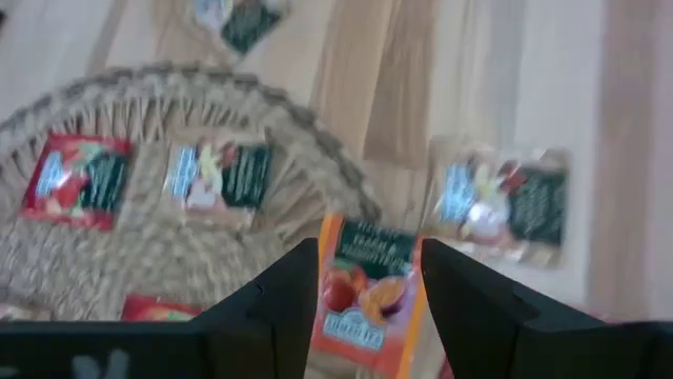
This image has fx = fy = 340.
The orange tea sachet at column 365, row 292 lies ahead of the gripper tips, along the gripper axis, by 2.5 inches.
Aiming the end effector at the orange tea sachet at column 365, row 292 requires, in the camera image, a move down.
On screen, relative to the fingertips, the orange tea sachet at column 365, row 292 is lower.
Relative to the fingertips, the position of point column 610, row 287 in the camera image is lower.
